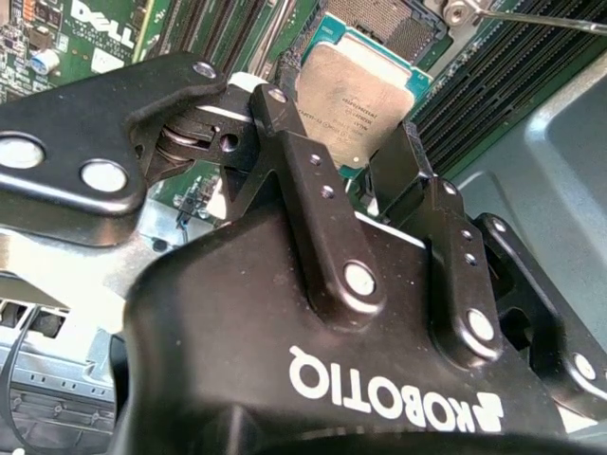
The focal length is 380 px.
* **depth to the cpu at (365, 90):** 123 millimeters
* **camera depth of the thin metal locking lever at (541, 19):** 123 millimeters
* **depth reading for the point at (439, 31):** 156 millimeters
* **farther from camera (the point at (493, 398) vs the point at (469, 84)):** the point at (469, 84)
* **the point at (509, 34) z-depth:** 157 millimeters
